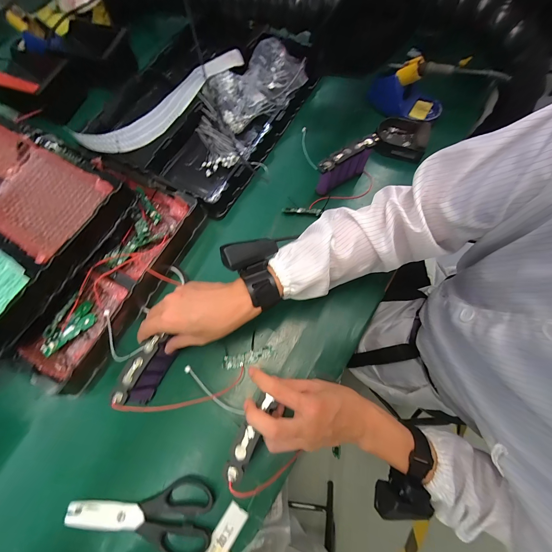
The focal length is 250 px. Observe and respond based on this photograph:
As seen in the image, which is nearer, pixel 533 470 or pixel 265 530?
pixel 533 470

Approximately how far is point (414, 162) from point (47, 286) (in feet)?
2.282

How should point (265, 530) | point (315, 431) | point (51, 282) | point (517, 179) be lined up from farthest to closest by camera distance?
1. point (51, 282)
2. point (265, 530)
3. point (315, 431)
4. point (517, 179)

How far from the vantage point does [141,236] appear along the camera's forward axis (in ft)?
1.464

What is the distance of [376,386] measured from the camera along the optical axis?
59.6cm

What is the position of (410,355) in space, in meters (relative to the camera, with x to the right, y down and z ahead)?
(0.267, 0.158, 0.498)

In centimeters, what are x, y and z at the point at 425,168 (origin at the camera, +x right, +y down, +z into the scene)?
(16.1, -11.5, 27.0)

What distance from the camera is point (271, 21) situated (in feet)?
1.863

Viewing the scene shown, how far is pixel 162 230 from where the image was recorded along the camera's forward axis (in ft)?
1.512

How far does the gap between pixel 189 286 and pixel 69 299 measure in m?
0.246

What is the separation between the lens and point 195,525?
32.6 centimetres

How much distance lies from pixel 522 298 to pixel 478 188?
107mm

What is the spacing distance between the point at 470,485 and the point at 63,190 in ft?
2.381

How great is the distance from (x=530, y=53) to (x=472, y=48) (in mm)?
136

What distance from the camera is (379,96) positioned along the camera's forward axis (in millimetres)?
547

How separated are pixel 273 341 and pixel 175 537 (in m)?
0.272

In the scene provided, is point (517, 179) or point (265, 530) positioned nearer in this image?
point (517, 179)

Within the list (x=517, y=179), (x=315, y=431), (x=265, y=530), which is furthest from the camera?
(x=265, y=530)

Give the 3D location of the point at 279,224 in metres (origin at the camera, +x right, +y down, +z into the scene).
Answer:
(0.007, -0.103, 0.503)

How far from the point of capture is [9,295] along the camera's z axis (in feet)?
1.250

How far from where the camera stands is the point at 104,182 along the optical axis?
38.9cm

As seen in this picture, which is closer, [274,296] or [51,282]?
[274,296]

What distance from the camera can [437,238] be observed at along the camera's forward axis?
1.005 ft
